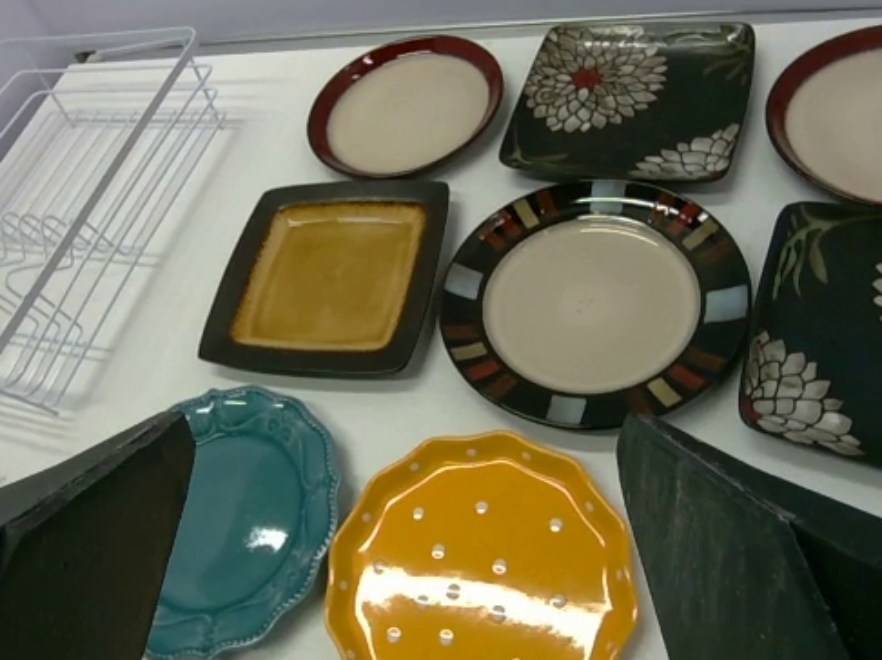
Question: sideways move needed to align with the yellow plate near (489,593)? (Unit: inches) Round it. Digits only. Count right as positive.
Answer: 2

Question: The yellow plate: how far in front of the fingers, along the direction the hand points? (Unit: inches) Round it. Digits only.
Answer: 3

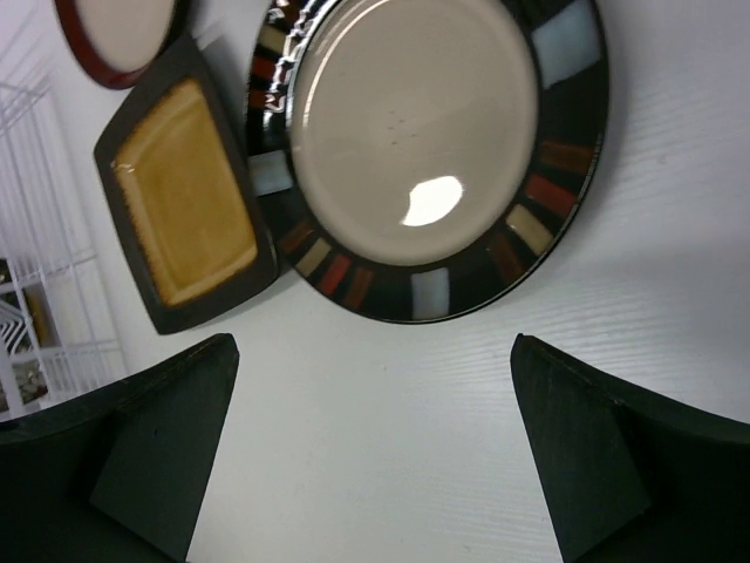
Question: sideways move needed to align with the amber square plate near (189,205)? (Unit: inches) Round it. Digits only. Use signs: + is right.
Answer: -6

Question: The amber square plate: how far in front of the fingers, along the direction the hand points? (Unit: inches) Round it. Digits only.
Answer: 9

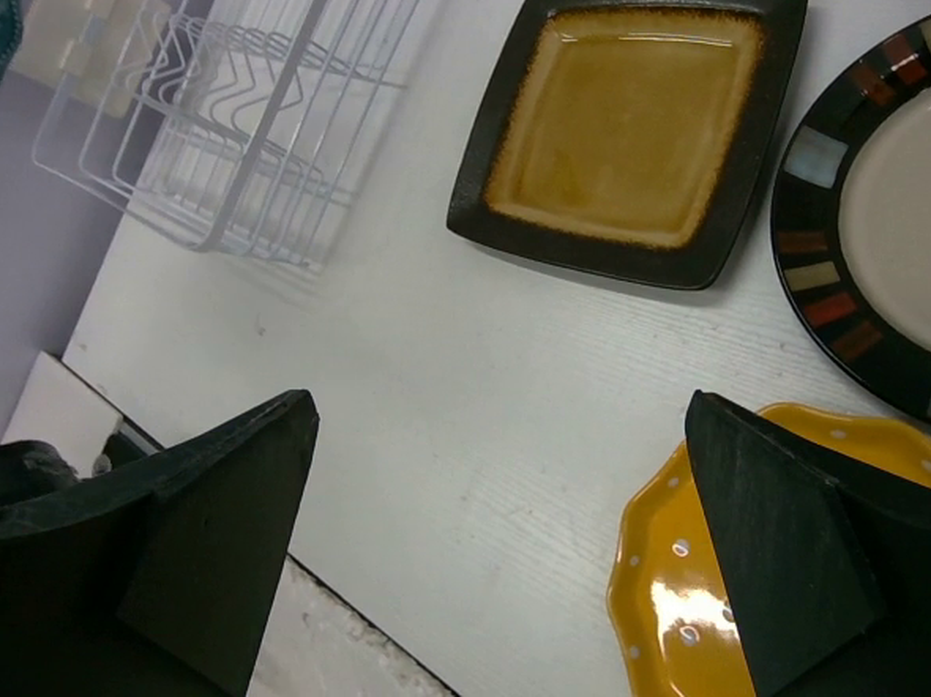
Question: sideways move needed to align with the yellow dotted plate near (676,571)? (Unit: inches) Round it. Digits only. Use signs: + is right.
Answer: 4

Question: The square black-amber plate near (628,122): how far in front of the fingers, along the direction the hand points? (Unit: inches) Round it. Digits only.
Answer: 11

